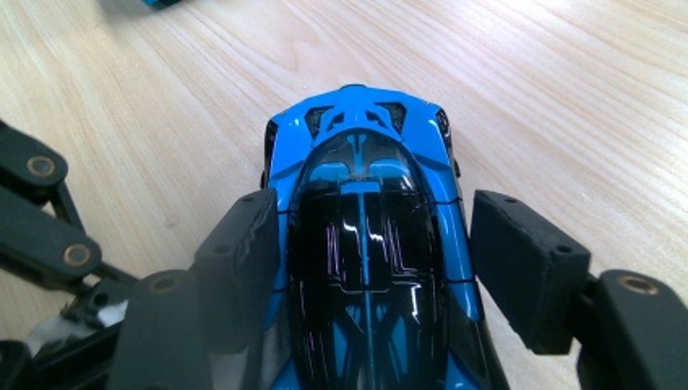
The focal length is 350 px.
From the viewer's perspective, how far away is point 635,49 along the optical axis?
0.575 feet

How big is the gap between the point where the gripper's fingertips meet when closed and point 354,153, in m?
0.02

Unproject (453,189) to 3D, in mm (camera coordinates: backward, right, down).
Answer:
(-113, 35, -2)

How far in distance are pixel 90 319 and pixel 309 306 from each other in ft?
0.17

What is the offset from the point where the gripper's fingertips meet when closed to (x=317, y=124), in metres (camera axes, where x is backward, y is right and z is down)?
(-0.022, -0.019, -0.033)

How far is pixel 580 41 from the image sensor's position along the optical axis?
0.18 meters

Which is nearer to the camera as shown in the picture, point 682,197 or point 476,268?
point 476,268

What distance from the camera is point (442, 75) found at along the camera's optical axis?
0.17 metres

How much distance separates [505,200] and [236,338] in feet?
0.22

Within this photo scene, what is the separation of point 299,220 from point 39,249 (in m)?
0.06

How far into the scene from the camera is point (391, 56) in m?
0.18

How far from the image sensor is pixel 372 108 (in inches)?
5.37

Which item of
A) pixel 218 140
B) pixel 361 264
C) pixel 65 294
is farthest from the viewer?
pixel 218 140

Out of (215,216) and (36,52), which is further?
(36,52)

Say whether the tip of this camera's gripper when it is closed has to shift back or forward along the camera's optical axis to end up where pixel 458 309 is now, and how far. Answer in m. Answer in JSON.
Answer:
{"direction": "back", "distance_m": 0.021}

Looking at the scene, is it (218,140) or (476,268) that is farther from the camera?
(218,140)

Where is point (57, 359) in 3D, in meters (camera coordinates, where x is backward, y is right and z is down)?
(-0.072, -0.059, 0.034)

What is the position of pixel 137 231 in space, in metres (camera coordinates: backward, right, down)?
(-0.137, -0.080, 0.014)

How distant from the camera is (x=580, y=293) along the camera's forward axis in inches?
2.59

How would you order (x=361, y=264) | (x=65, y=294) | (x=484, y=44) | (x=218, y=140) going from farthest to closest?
(x=484, y=44) → (x=218, y=140) → (x=65, y=294) → (x=361, y=264)

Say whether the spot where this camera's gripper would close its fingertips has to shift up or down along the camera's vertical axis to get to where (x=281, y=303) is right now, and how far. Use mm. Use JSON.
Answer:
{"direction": "down", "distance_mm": 20}

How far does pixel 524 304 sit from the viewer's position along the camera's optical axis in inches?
2.87

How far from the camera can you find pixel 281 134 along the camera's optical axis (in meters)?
0.13

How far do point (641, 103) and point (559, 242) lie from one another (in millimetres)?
139

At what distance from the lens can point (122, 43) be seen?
0.20 meters

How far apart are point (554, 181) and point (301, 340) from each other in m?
0.12
